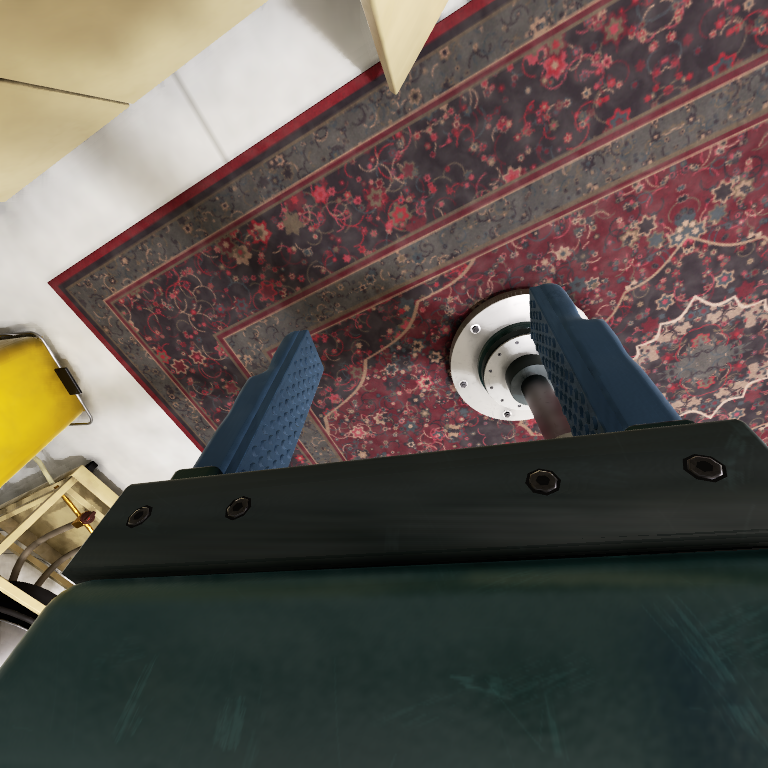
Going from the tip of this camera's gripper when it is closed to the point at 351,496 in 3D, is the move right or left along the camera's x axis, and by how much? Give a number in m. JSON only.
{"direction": "left", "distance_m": 0.018}

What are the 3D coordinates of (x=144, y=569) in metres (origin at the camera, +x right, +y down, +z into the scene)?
(-0.038, 0.030, 0.062)

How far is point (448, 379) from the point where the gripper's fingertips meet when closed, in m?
0.993

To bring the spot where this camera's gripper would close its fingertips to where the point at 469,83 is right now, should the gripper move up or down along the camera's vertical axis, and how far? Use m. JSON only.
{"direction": "up", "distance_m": 0.587}

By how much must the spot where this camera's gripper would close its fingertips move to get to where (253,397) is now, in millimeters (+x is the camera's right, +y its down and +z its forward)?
(-53, 24, -30)

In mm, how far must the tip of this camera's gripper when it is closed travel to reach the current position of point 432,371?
976

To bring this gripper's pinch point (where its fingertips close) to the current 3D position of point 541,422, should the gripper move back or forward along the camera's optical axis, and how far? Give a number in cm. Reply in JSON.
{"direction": "forward", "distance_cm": 64.4}

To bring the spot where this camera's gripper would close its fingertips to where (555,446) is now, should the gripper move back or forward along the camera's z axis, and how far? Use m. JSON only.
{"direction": "back", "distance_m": 0.089}

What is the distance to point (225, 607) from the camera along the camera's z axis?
53mm

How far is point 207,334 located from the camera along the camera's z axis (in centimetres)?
110.5

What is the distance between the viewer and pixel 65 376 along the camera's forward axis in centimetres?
114.1

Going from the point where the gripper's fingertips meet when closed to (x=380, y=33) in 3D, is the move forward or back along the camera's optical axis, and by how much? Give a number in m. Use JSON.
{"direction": "forward", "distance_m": 0.215}

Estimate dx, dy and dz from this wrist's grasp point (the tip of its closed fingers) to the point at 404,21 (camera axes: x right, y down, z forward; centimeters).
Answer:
(1.0, -37.7, 27.5)

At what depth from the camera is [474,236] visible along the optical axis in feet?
3.050

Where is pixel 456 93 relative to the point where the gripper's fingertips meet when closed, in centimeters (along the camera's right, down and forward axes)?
(13.6, -57.4, 64.4)

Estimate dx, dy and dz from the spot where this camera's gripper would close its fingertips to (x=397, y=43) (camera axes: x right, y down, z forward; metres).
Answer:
(0.003, -0.381, 0.307)

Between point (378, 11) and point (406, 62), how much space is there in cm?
34.9

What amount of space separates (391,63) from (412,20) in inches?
1.85

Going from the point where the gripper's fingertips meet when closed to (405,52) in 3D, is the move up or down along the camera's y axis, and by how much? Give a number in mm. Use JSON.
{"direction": "up", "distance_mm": 443}

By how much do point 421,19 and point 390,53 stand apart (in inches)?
4.79
